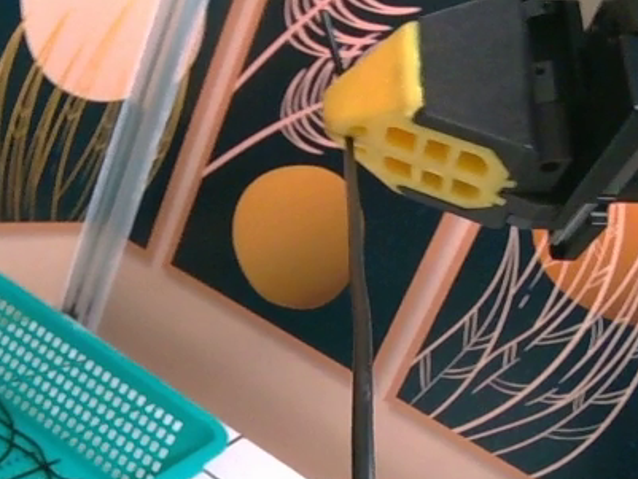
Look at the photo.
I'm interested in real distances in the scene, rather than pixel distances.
point x=570, y=236 to point x=255, y=293 dist ... 60.8 centimeters
point x=250, y=54 to point x=420, y=121 dist ... 64.6 centimeters
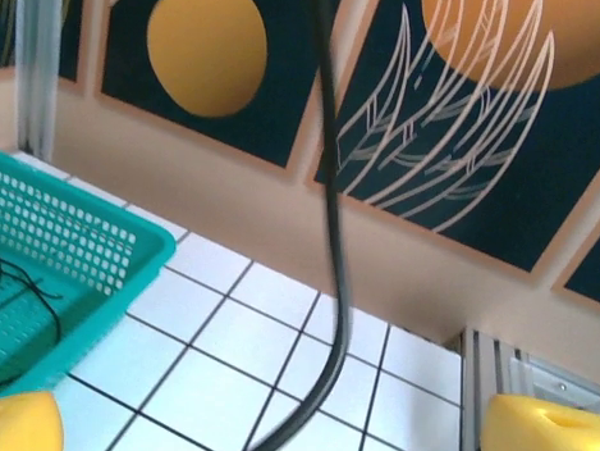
point x=54, y=92 to point x=424, y=440 dist ... 70.6 centimeters
point x=248, y=3 to point x=81, y=37 dist ... 26.6 centimeters
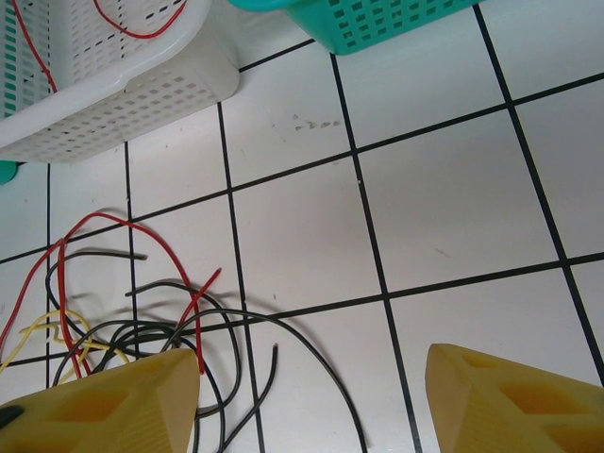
point x=24, y=384 to point x=411, y=388 dist ... 33.3 centimeters
point x=193, y=326 to point x=461, y=163 dist ... 21.7 centimeters
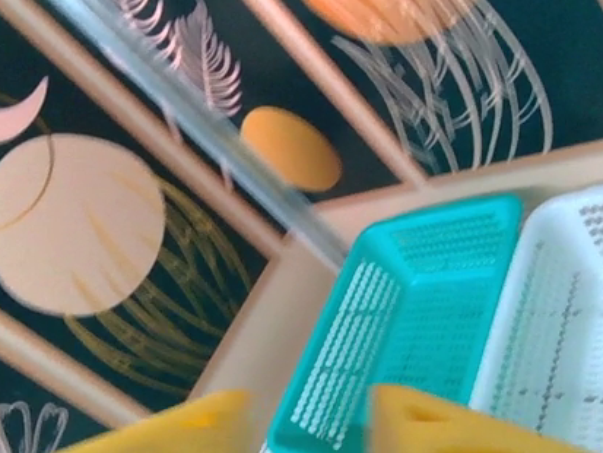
point x=35, y=310 to point x=133, y=193 dist ... 21.1 centimeters
point x=136, y=79 to point x=127, y=62 dist ... 2.9 centimeters
